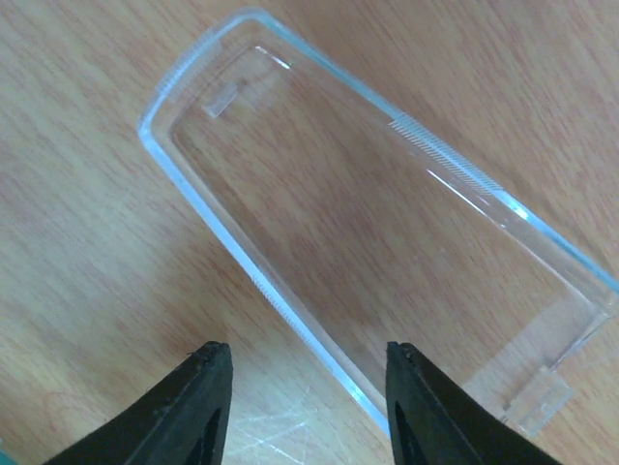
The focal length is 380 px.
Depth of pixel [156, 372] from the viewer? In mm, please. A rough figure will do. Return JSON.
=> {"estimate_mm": 101}
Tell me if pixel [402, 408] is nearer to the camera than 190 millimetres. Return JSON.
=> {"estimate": true}
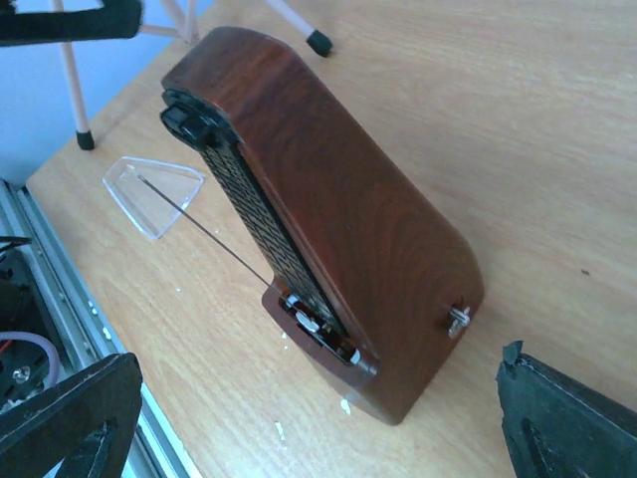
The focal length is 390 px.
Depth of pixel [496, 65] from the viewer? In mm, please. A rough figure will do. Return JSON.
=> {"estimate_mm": 327}
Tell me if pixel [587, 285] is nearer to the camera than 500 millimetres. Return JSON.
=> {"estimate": true}
